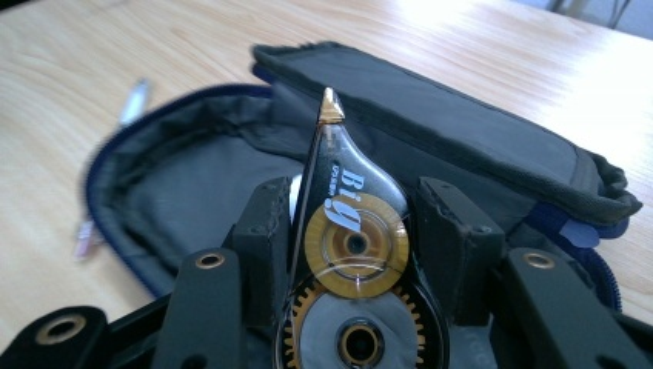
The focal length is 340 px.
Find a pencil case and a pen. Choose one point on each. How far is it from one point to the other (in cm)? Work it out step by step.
Pencil case: at (177, 171), depth: about 18.6 cm
Pen: at (139, 94), depth: about 23.8 cm
Offset across the image: about 7.7 cm
Depth offset = 23.8 - 18.6 = 5.2 cm
Straight-line distance = sqrt(offset across the image^2 + depth offset^2) = sqrt(7.7^2 + 5.2^2) = 9.3 cm
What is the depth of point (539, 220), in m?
0.140
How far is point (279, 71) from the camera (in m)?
0.193
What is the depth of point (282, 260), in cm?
8.3
